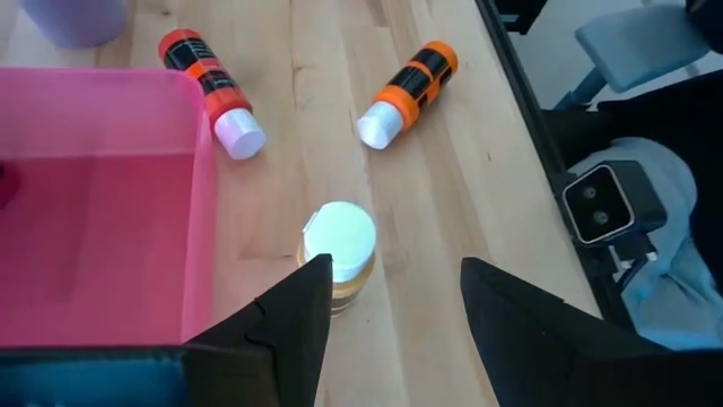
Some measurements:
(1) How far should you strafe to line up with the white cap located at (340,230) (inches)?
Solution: left by 0.8 inches
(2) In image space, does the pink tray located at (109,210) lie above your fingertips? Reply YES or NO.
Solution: YES
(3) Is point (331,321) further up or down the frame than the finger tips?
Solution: down
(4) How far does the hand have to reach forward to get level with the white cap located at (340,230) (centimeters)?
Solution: 2.7 centimeters
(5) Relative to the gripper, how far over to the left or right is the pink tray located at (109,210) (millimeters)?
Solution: left by 168 millimeters
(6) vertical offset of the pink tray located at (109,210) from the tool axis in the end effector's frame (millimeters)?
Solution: down by 23 millimeters
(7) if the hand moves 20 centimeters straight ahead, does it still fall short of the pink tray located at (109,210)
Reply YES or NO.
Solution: NO
